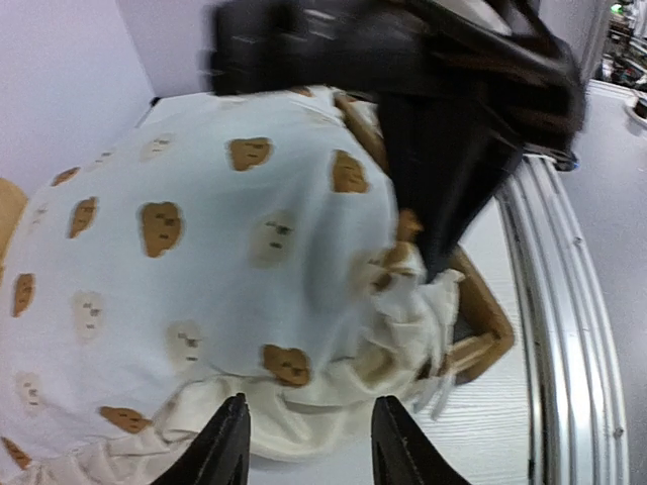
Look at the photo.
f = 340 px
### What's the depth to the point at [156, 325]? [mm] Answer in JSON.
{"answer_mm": 196}

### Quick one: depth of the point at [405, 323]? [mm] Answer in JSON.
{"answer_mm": 157}

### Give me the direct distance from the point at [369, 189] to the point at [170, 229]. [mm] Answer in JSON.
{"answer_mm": 137}

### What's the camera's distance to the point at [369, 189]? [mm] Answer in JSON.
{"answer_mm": 224}

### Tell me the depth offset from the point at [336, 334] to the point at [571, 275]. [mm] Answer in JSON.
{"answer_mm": 146}

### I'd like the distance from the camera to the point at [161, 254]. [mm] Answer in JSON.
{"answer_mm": 215}

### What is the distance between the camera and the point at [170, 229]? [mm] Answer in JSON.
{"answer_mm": 221}

